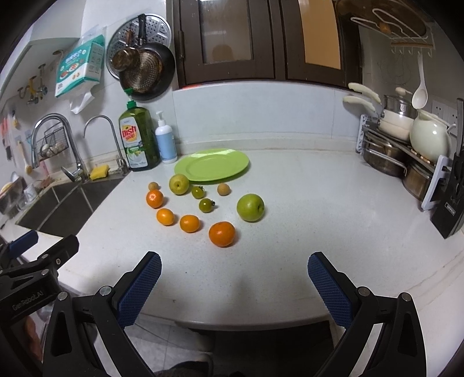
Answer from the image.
Suppose a hand passes sideways just in front of the lens, blocking the green apple at [250, 206] earlier than the tall green dish-soap bottle at [136, 123]. From which side, right or left, did it enter?
Right.
The gripper is over the tall green dish-soap bottle at [136, 123] and must go to the green apple at [250, 206]. Which way across the image should it move, right or left?
Right.
In a largest-first ranking, would it be wrong to place the green apple at [250, 206] ahead of the tall green dish-soap bottle at [136, 123]?
Yes.
To describe the green apple at [250, 206] compared to the tall green dish-soap bottle at [136, 123] in real life, which word is inaccurate, bigger or smaller?
Bigger.
